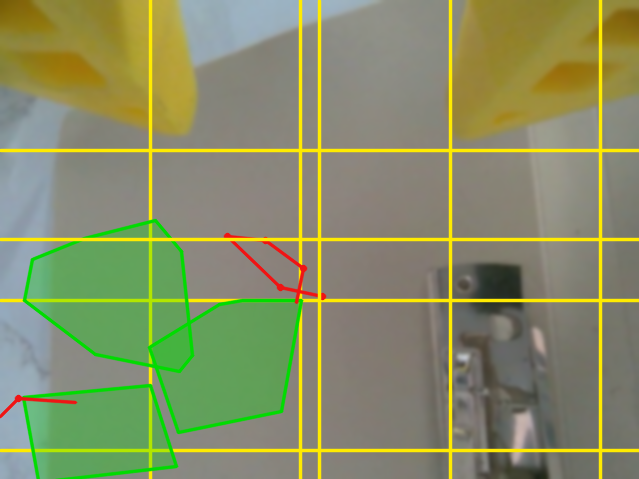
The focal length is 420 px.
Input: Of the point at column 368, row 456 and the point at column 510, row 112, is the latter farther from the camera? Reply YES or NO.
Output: NO.
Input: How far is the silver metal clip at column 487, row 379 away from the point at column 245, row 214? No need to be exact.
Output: 112 millimetres.
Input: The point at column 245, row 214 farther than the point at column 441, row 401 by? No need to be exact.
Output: 41 millimetres.
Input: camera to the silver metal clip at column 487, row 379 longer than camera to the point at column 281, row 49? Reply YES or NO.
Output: NO.
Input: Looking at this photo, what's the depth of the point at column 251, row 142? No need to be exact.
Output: 180 millimetres.
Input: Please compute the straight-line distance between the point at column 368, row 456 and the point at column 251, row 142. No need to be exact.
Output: 133 millimetres.
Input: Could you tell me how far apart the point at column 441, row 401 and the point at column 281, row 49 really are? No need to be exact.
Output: 153 millimetres.
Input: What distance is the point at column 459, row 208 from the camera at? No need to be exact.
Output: 140 millimetres.
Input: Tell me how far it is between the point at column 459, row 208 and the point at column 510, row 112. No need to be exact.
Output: 65 millimetres.
